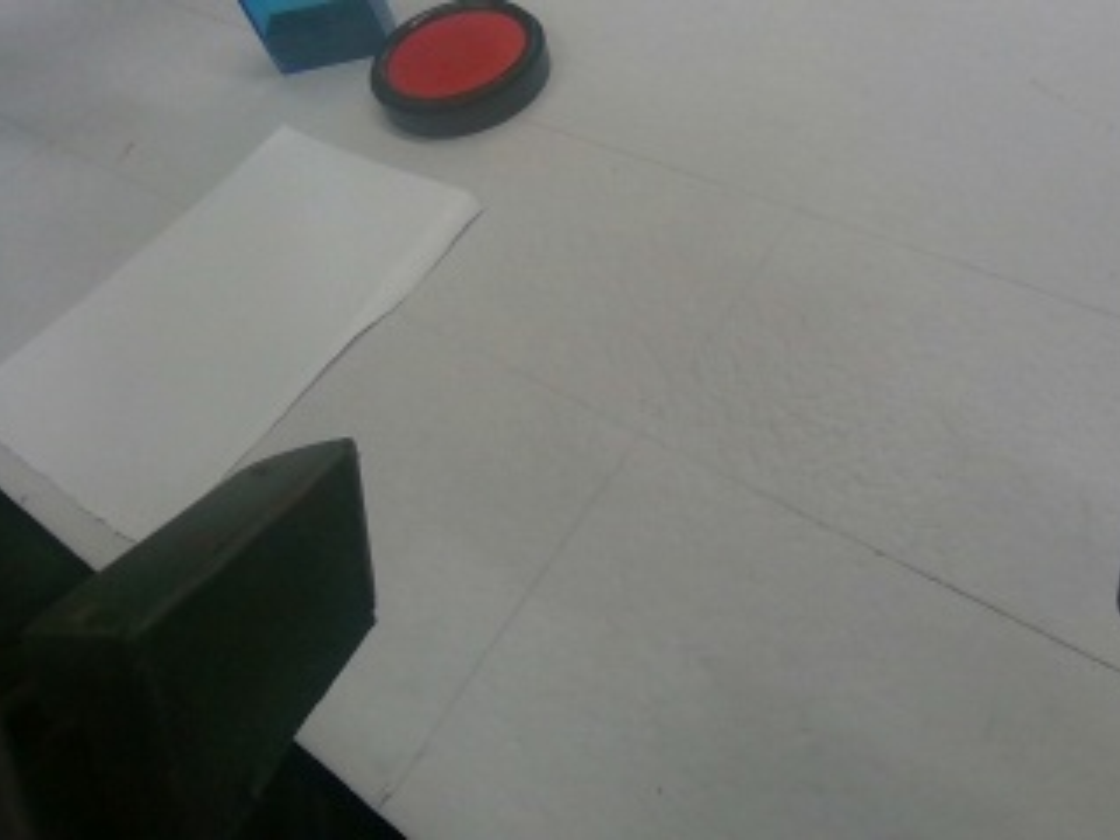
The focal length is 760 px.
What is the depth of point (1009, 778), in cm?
15.4
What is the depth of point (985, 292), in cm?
21.5
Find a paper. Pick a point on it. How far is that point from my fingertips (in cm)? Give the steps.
Where the fingertips would meet: at (734, 463), depth ≈ 11.2 cm
Paper: at (138, 397), depth ≈ 23.8 cm
Forward = object depth - fingertip depth = 23.8 - 11.2 = 12.6 cm
Right of the fingertips ≈ -17.7 cm
Down from the fingertips ≈ -1.3 cm
Straight-line distance = √(forward² + right² + down²) = √(12.6² + (-17.7)² + (-1.3)²) = 21.8 cm
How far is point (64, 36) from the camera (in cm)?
35.9
